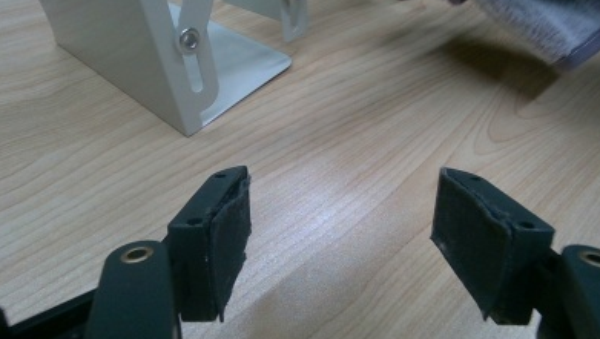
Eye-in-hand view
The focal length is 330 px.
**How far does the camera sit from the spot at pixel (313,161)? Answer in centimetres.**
16.0

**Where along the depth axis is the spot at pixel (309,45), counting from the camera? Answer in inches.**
9.0

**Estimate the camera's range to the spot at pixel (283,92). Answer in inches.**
7.7

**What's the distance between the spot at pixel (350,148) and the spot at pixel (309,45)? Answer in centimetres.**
10.0

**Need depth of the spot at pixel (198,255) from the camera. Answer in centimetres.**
6.8

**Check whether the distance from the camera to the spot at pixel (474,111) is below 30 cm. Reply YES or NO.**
YES.

